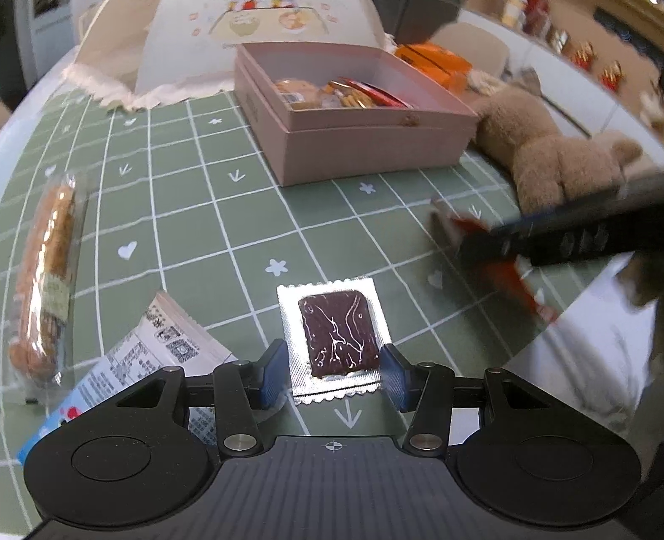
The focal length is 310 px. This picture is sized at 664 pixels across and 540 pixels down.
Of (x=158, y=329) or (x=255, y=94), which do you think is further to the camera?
(x=255, y=94)

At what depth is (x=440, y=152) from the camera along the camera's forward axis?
0.285 m

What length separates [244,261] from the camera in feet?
0.642

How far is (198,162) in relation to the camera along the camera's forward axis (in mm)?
245

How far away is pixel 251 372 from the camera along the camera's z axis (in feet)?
0.320

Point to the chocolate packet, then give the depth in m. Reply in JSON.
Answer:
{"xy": [337, 333], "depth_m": 0.172}

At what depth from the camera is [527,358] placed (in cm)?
18.8

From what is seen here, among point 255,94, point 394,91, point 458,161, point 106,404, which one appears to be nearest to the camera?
point 106,404

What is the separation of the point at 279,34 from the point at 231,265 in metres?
0.350

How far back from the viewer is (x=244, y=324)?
171mm

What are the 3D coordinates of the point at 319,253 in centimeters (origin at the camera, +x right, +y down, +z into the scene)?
(-0.9, -1.1, 20.9)

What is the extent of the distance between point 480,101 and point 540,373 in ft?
1.003

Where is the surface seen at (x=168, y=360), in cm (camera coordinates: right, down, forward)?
(-7.9, 4.3, 13.2)

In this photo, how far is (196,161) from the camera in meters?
0.246

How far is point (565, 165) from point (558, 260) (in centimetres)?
21.8

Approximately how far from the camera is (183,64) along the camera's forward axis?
0.306 meters

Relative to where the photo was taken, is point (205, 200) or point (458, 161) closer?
point (205, 200)

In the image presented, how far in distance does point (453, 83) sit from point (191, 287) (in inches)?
16.18
